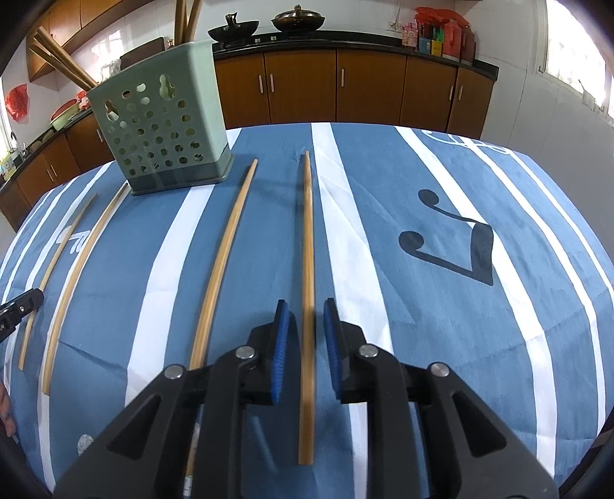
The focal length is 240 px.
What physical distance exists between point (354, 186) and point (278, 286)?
4.72 inches

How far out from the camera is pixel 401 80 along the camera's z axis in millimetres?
1023

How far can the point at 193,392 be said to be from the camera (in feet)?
0.20

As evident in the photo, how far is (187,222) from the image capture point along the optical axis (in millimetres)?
184

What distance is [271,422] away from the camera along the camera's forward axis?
9.1 centimetres

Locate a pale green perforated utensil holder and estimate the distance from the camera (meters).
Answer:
(161, 123), 0.162 meters

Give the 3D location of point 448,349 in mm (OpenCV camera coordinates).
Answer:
(82, 57, 109)

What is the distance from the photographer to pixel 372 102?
1.15m

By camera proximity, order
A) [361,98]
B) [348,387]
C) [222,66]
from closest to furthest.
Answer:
[348,387], [222,66], [361,98]

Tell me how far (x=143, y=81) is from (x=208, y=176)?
0.12 m

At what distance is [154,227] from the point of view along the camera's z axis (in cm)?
18.2

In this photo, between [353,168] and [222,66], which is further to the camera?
[222,66]

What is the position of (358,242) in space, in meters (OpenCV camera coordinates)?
(0.037, -0.005, 0.163)

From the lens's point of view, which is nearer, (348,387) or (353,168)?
(348,387)

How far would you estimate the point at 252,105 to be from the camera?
1.10 m

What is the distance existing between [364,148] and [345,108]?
116.0cm

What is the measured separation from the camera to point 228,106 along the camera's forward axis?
108.1 cm

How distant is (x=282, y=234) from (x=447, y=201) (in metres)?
0.16
